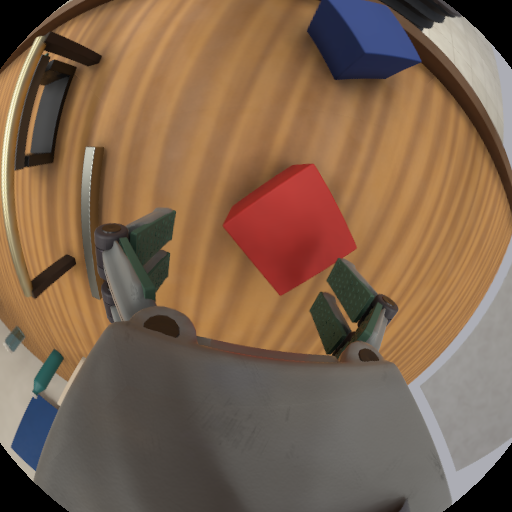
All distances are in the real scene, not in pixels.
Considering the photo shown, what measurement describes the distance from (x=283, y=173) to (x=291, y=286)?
114mm

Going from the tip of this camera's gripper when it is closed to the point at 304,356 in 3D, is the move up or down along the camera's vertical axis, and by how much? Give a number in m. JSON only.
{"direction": "down", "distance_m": 0.019}

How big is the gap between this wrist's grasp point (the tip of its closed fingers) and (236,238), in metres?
0.039

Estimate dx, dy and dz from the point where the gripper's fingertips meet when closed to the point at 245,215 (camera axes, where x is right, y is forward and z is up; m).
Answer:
(-0.005, 0.020, 0.040)

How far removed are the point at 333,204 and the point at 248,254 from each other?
0.276ft

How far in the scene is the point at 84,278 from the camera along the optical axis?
267 millimetres

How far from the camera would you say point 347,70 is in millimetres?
121

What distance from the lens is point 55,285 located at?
0.277 meters

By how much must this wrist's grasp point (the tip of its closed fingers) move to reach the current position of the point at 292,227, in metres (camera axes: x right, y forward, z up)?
(0.033, 0.025, 0.031)

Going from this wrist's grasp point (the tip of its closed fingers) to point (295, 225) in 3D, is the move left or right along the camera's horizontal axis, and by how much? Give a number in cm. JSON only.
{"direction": "right", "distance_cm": 3.6}

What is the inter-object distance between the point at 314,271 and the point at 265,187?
0.092 metres

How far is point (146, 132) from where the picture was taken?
176mm

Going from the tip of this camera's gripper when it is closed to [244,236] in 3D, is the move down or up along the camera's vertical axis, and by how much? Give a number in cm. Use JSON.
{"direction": "up", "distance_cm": 2.4}

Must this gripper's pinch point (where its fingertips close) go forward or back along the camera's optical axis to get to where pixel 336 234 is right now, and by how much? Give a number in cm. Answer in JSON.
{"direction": "forward", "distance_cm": 2.9}

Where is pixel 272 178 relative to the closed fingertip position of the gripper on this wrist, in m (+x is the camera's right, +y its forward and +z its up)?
(0.022, 0.074, 0.095)

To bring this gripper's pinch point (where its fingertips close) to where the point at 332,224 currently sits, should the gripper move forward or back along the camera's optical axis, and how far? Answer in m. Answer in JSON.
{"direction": "forward", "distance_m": 0.025}

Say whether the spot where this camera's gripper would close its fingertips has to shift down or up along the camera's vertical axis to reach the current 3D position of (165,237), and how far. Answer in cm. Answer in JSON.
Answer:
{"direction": "up", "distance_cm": 1.9}

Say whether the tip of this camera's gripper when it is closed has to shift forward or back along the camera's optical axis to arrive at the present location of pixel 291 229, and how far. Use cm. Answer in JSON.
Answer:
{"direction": "forward", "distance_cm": 2.6}

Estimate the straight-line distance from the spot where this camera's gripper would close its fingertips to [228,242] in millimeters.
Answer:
123

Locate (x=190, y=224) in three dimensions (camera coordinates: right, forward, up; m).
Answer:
(-0.084, 0.232, 0.040)
